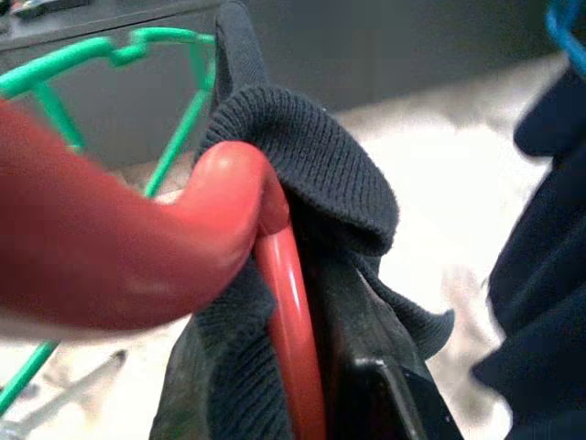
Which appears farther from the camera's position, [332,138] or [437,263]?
[437,263]

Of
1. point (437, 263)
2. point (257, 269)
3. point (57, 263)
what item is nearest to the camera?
point (57, 263)

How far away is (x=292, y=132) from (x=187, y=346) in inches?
1.74

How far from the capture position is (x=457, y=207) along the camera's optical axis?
98.4 cm

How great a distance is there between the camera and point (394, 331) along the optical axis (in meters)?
0.06

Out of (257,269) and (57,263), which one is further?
(257,269)

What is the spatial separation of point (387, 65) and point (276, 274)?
0.93 meters

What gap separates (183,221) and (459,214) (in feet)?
3.36

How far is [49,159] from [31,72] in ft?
0.38

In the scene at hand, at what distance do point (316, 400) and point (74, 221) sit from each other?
0.154 feet

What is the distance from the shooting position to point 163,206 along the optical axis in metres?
0.06

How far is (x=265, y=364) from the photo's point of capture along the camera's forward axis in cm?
5.9

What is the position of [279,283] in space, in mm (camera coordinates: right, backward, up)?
(-2, -66, -12)

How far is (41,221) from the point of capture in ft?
0.14

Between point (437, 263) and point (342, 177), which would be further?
point (437, 263)

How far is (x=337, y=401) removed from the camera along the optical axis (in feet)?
0.19

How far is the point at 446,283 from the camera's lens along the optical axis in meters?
0.88

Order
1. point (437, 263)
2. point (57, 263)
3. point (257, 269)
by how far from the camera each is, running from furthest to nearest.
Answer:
1. point (437, 263)
2. point (257, 269)
3. point (57, 263)

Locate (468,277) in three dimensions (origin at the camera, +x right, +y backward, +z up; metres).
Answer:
(0.423, -0.881, -0.151)

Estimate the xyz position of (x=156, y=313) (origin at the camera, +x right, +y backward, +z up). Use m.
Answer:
(-0.020, -0.054, -0.015)

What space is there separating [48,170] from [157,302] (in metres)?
0.02

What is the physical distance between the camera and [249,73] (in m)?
0.09

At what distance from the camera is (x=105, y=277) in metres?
0.05
